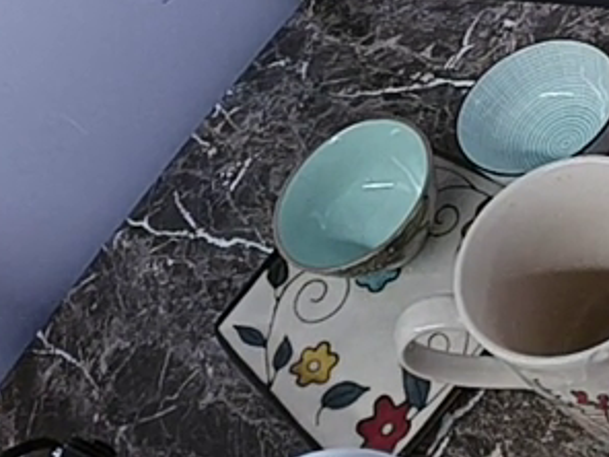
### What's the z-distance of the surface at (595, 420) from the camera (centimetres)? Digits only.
28.8

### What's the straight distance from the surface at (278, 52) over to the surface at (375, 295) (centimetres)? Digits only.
39.1

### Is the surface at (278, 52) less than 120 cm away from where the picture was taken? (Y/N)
Y

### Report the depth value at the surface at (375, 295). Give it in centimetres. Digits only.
47.8

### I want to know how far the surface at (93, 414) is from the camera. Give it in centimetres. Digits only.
60.1

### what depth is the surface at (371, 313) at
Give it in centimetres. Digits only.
47.3

